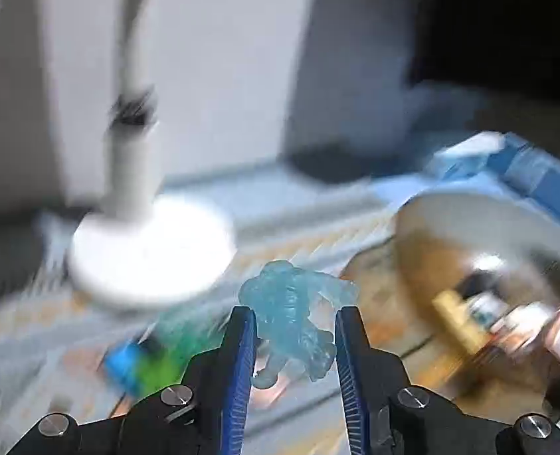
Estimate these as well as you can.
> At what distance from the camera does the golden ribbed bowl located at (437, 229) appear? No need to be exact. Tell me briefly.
It's about 428 mm away.
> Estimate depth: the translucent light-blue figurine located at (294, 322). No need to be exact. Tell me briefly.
Roughly 127 mm from the viewpoint.
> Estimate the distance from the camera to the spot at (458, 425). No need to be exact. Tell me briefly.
Roughly 66 mm.
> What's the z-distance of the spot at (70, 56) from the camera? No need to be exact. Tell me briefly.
It's about 326 mm away.
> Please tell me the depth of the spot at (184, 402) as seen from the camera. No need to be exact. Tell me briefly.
Depth: 76 mm.
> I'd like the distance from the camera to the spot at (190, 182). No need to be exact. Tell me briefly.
It's about 484 mm away.
